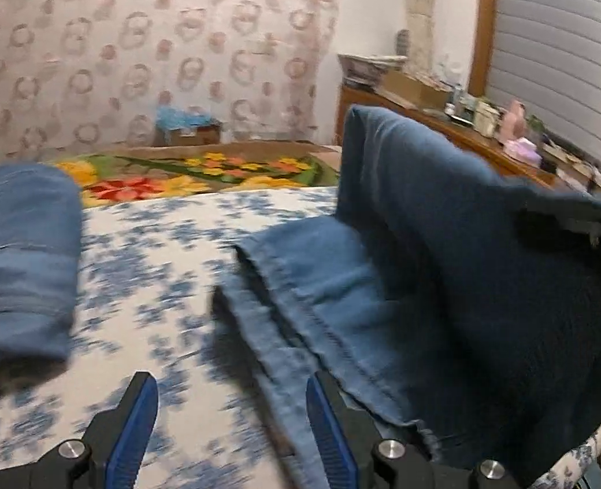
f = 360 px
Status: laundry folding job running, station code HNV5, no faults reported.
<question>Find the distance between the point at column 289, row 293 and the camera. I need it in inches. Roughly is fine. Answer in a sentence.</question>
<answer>Seen from the camera, the point at column 289, row 293 lies at a depth of 9in.</answer>
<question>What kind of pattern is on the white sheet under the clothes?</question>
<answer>blue floral print</answer>
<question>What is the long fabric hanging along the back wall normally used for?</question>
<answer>covering a window or wall</answer>
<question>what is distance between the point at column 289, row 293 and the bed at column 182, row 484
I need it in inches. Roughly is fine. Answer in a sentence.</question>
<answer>In the real scene, the point at column 289, row 293 and the bed at column 182, row 484 are separated by 5in, point to point.</answer>
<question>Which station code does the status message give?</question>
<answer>HNV5</answer>
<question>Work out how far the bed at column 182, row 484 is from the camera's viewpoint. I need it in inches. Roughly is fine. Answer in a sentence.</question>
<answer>The range from the camera to the bed at column 182, row 484 is 6in.</answer>
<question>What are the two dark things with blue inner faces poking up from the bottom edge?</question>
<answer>gripper fingers</answer>
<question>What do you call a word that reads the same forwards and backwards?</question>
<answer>A word that reads the same in both directions is called a palindrome.</answer>
